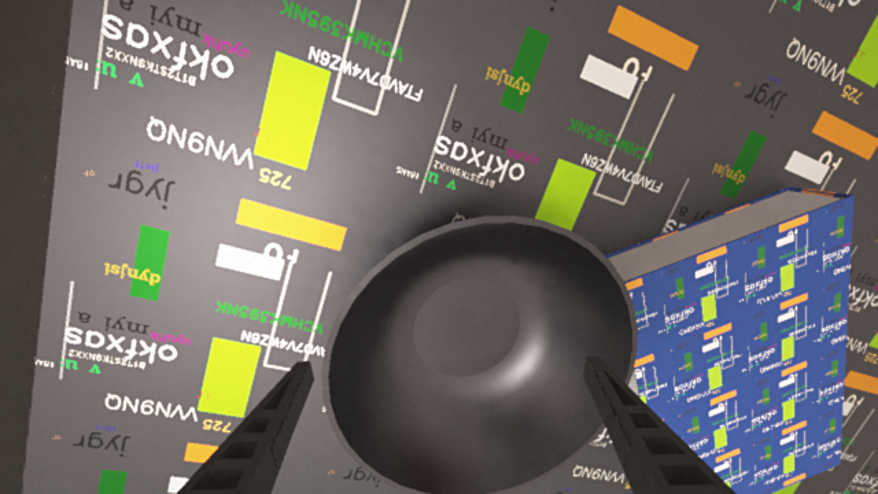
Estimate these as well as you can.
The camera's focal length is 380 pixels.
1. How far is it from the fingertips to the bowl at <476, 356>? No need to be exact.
I estimate 10 cm.
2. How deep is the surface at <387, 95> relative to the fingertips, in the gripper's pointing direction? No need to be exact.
9 cm along the approach axis.
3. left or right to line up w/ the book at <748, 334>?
right
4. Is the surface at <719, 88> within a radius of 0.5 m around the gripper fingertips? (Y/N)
Y
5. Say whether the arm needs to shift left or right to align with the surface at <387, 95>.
For the surface at <387, 95>, it's left.
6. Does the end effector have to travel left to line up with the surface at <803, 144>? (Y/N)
N
